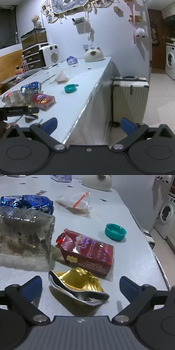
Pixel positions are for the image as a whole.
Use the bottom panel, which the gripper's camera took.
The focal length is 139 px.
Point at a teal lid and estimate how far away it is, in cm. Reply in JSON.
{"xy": [115, 232], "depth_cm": 31.2}
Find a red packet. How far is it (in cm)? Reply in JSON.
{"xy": [87, 251], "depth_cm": 19.5}
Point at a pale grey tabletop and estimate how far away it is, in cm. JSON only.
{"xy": [127, 259], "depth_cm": 24.7}
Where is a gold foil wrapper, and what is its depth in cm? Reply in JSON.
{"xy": [79, 285], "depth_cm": 15.0}
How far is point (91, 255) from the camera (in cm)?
19.1
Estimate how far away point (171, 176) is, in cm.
77.1
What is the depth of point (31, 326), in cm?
5.0
